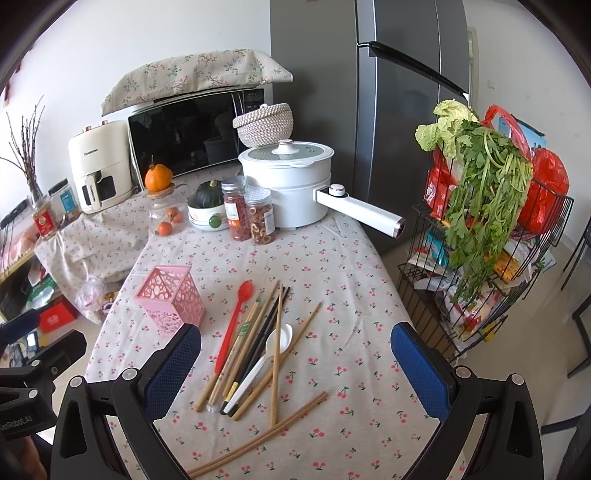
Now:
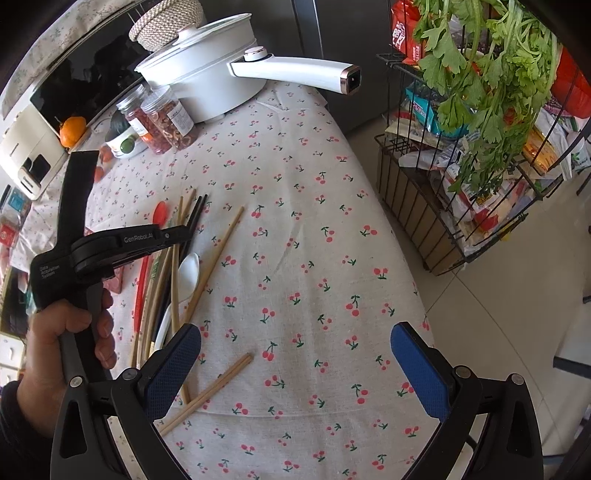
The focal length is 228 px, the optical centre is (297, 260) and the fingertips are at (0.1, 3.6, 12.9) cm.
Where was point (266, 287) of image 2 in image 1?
[339, 354]
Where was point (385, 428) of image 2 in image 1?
[419, 440]
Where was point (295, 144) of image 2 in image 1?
[353, 266]
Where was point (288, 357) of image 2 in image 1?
[355, 396]
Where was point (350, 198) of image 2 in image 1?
[391, 306]
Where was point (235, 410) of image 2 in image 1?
[312, 434]
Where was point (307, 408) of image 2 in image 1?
[368, 428]
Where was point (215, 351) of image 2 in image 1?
[298, 393]
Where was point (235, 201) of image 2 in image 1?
[313, 297]
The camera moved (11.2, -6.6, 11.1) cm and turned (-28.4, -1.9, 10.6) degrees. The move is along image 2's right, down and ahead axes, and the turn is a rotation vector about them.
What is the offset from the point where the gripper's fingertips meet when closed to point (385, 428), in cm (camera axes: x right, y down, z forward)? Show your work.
Same point in image 1: (419, 440)
Lens distortion: too large to triangulate
Depth by eye ≈ 14.5 cm
Right of the camera ≈ 7.5 cm
Down from the camera ≈ 14.4 cm
Offset = (right, down, depth) - fingertips = (7.5, 14.4, 14.5) - (0.1, 3.6, 12.9) = (7.4, 10.8, 1.6) cm
Would the fingertips close on that exact spot? no
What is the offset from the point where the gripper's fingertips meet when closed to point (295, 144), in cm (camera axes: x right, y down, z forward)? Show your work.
Same point in image 1: (353, 266)
Lens distortion: small
Without the rotation = (353, 266) rotated by (28.4, 1.9, -10.6) degrees = (358, 131)
Disparity in x = 358 - 295 = 63 px
Pixels from centre = 358 - 297 = 61 px
Depth = (focal length · move right - pixels from centre · move ahead) / disparity = (228 · 11.2 - 61 · 11.1) / 63 = (2553.6 - 677.1) / 63 = 1876.5 / 63 = 29.8 cm
Right of the camera ≈ -0.3 cm
Down from the camera ≈ -16.7 cm
Offset = (right, down, depth) - fingertips = (-0.3, -16.7, 29.8) - (0.1, 3.6, 12.9) = (-0.4, -20.3, 16.9) cm
Would the fingertips close on that exact spot? no
